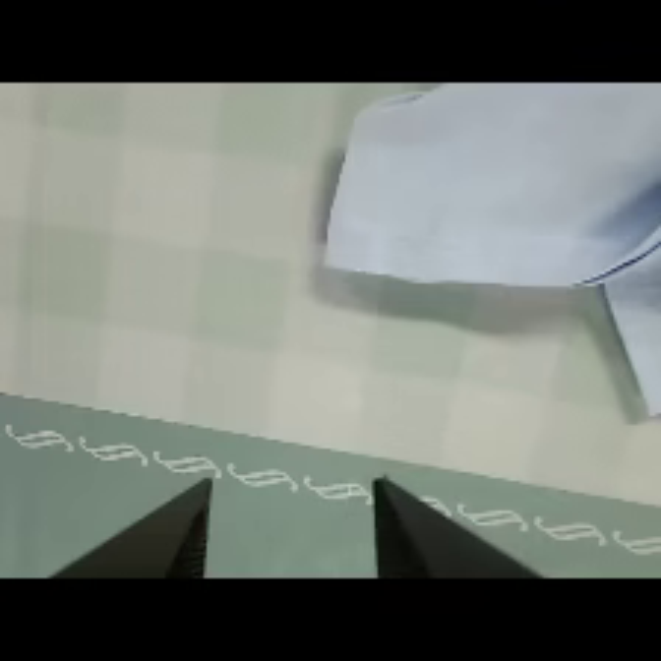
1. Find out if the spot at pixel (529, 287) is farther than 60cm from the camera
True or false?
False.
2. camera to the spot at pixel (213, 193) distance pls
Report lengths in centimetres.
28.8cm.
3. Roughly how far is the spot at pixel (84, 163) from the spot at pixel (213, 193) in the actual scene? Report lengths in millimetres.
57mm.
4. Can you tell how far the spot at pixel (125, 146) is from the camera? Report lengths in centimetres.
28.7cm.
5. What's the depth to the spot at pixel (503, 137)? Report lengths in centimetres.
27.4cm.
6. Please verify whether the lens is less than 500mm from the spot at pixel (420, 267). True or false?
True.
